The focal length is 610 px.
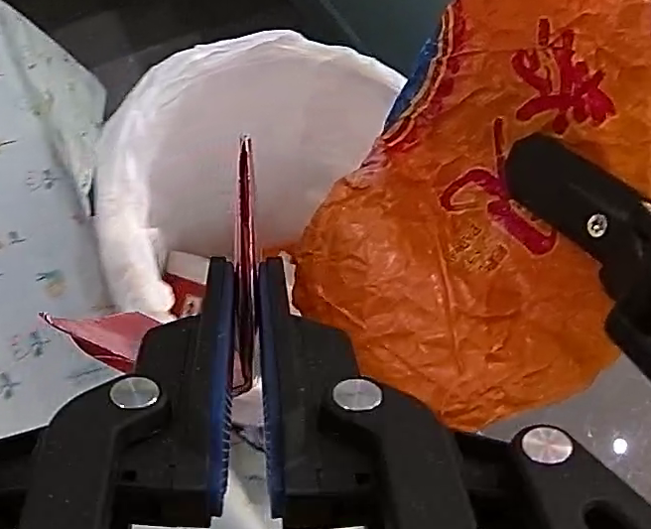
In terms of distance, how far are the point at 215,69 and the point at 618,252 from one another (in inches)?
13.12

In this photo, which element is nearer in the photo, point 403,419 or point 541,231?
point 403,419

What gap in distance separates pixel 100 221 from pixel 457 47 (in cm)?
23.6

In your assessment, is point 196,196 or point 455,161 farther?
point 196,196

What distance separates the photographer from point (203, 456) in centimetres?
7.3

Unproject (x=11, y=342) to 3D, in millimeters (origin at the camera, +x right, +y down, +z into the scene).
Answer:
(-172, 52, 312)

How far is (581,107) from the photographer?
13.4cm

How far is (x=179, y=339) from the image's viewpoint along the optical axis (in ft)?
0.306

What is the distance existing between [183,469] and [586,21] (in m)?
0.125

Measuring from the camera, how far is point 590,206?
12.5cm

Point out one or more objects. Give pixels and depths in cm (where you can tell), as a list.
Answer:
- thin red paper (245, 205)
- white-lined trash bin (144, 156): 34.3 cm

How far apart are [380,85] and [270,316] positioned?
0.354m

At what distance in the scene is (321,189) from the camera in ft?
1.759

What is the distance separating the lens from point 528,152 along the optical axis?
143 mm

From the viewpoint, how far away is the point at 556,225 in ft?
0.448

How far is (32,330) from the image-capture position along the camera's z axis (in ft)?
1.043

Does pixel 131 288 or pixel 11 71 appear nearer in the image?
pixel 131 288

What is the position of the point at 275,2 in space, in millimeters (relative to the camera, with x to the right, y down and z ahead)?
(-89, -489, 1070)
